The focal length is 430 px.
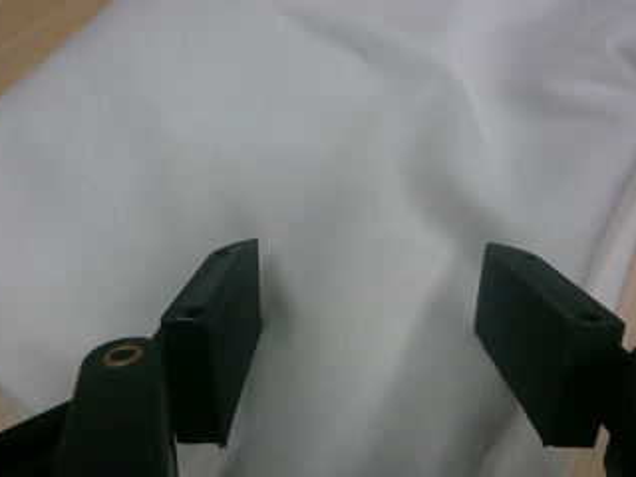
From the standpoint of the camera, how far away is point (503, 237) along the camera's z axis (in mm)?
109

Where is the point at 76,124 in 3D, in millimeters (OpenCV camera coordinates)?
(-80, -38, 144)

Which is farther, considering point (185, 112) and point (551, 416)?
point (185, 112)

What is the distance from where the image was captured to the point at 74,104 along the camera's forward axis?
0.147 metres

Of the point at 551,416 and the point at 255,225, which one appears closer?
the point at 551,416

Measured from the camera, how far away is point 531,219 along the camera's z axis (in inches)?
4.95

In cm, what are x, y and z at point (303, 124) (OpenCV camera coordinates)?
(-0.5, -3.8, 14.5)

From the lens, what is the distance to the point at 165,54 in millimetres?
159

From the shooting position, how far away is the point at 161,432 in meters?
0.050

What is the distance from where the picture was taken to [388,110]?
0.481ft

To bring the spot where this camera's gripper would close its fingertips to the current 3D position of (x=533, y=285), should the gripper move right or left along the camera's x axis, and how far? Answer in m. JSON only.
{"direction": "right", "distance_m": 0.026}

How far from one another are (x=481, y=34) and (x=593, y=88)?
45mm

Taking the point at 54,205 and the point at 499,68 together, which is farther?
the point at 499,68

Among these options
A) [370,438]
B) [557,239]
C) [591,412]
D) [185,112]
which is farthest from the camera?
[185,112]

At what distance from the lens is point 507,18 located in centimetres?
16.7

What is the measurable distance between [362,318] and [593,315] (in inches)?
2.35

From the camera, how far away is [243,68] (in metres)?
0.156

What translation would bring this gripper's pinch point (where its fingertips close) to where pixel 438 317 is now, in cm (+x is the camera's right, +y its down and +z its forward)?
(2.0, 1.3, 0.1)

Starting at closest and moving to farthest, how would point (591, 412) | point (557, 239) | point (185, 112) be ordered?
point (591, 412)
point (557, 239)
point (185, 112)

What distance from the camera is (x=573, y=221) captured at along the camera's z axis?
12.8 cm

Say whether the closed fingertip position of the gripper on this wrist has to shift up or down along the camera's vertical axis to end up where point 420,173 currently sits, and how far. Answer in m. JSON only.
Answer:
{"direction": "up", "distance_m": 0.028}

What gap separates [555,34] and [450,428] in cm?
14.9

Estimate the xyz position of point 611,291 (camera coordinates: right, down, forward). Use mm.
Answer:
(83, 15, 120)

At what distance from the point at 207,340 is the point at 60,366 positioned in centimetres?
6.8

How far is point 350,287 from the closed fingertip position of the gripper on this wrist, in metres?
0.010

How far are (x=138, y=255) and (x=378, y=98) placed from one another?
93 millimetres

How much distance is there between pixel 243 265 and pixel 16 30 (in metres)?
0.156
